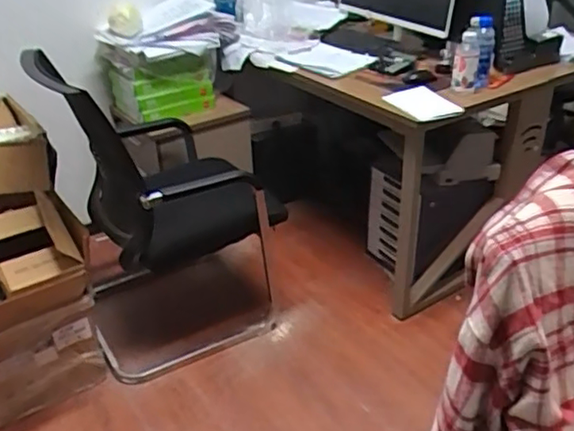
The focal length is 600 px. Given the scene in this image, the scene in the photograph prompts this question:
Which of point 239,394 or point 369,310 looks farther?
point 369,310

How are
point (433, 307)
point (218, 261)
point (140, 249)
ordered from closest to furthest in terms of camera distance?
1. point (140, 249)
2. point (433, 307)
3. point (218, 261)

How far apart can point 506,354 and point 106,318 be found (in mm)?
1495

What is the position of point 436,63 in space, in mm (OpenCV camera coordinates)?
(448, -455, 1792)

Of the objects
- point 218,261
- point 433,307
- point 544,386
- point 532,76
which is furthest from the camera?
point 218,261

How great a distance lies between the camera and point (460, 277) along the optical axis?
6.357 ft

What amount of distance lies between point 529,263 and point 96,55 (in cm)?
154.6

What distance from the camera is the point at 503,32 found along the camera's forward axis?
5.783 feet

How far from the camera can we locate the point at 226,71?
2.092 m

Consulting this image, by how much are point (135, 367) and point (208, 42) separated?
1.056 metres

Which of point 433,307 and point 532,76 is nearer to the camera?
point 532,76

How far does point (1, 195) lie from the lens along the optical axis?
61.32 inches

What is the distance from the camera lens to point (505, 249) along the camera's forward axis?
79.9cm

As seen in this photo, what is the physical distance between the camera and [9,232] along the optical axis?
60.02 inches

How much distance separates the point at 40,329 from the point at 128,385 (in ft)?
1.061

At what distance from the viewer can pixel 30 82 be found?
67.78 inches

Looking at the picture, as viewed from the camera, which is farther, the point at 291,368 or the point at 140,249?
the point at 291,368

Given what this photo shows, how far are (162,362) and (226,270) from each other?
47.7cm

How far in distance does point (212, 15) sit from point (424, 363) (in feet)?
4.241

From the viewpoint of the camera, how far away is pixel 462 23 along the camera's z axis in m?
1.853

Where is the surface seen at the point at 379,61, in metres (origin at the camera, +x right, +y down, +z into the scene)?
(0.281, -0.470, 1.821)

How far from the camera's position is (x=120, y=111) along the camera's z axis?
77.12 inches

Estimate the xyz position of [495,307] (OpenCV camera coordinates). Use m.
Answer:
(0.273, 0.120, 0.785)
